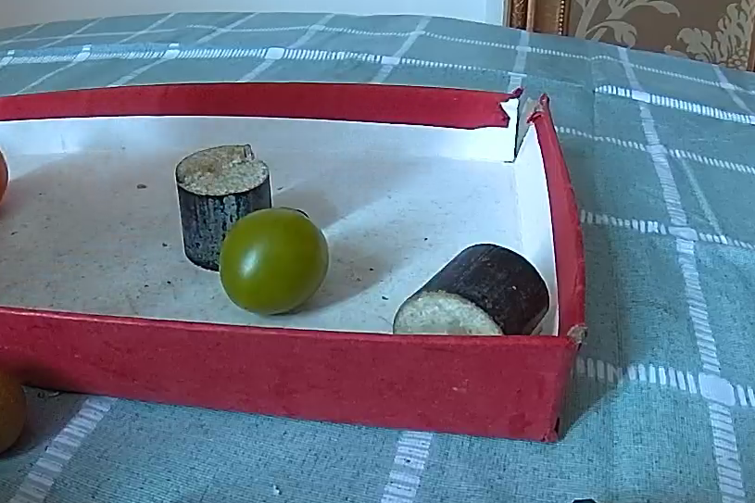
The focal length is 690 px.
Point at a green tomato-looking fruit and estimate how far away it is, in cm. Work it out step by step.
Location: (273, 255)
Endpoints: (220, 261), (328, 261)
Size in the image = 328 - 220 = 108 px
Actual size: about 3.4 cm
Depth = focal length * actual size / size in the image = 690 * 3.4 / 108 = 21.7 cm
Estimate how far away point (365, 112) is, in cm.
31.7
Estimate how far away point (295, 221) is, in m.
0.211
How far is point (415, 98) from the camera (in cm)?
31.1
